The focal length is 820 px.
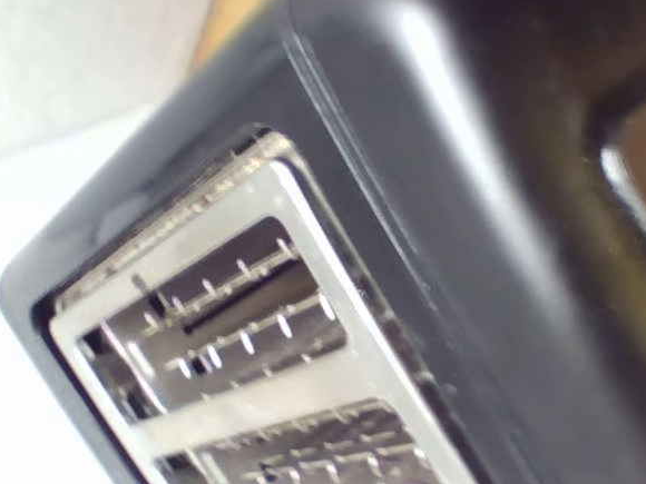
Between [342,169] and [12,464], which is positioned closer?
[342,169]

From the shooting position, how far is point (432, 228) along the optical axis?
0.806ft

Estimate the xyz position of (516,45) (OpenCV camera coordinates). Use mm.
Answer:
(54, -55, 228)

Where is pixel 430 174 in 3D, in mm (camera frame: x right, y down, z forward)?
(31, -20, 237)

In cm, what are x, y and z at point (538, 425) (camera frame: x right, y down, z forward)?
(6.8, 5.8, 25.1)

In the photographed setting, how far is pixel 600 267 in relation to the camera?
0.738ft

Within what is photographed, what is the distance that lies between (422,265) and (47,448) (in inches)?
19.47

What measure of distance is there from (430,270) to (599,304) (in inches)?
2.14

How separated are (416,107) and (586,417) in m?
0.105

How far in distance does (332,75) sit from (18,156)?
22.95 inches

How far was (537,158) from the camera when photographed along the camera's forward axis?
225mm

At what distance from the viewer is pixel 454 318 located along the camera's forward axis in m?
0.255

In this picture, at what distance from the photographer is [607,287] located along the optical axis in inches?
8.86

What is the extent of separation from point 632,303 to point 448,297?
5.6 centimetres

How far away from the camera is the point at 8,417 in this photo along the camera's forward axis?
65.6 centimetres

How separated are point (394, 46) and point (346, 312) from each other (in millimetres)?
102

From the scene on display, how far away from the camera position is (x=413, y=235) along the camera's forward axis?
0.828 feet

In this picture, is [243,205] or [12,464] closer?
[243,205]

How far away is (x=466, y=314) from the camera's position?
0.251m

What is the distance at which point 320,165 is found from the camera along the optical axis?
0.885 feet
